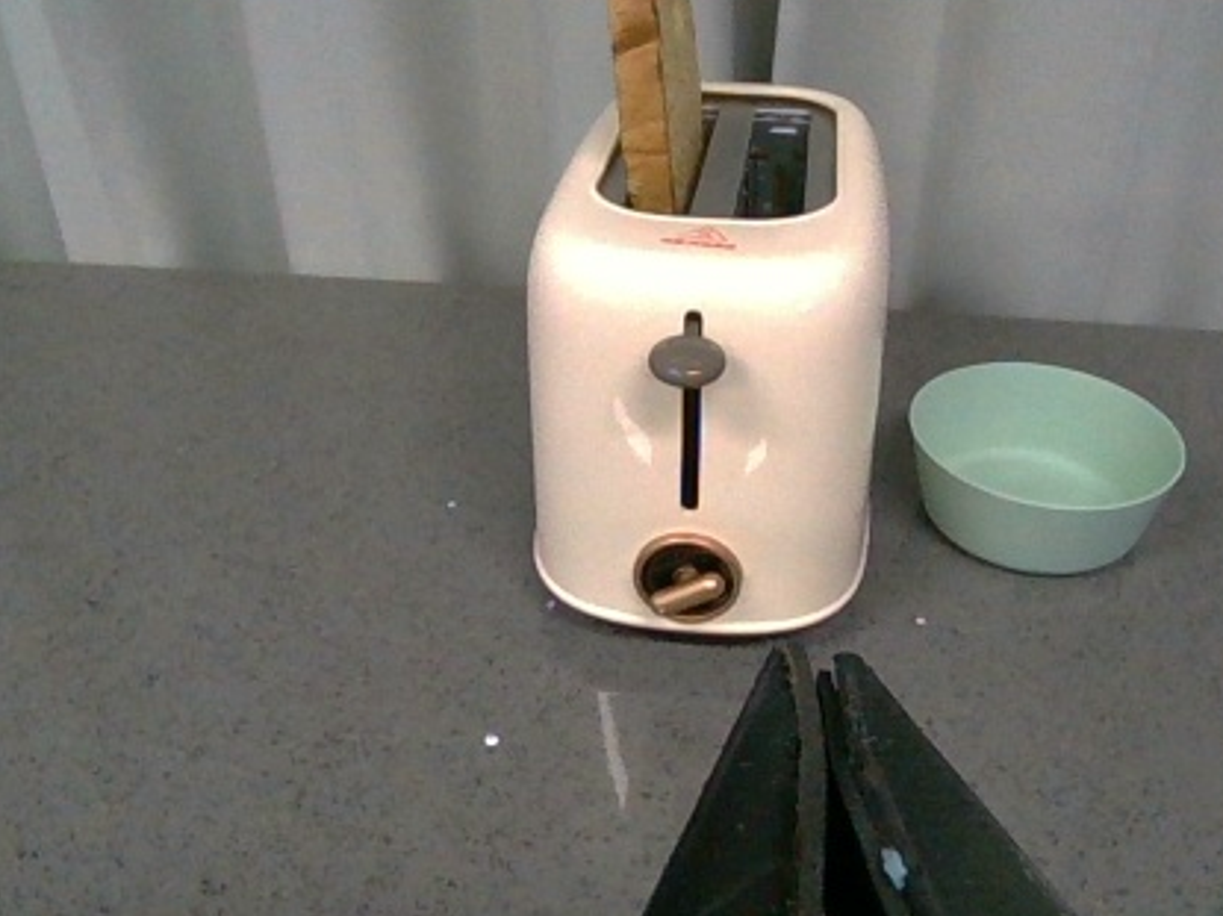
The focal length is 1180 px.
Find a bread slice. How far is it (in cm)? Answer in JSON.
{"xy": [652, 16], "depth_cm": 41.1}
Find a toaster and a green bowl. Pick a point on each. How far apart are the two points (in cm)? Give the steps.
Toaster: at (705, 340), depth ≈ 37.0 cm
Green bowl: at (1044, 463), depth ≈ 57.3 cm
Offset in the image plane ≈ 17.1 cm
Depth offset = 57.3 − 37.0 = 20.3 cm
Total distance = √(offset in the image plane² + depth offset²) = √(17.1² + 20.3²) = 26.5 cm
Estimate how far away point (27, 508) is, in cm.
53.4
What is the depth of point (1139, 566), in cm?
51.1
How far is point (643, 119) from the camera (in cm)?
42.5
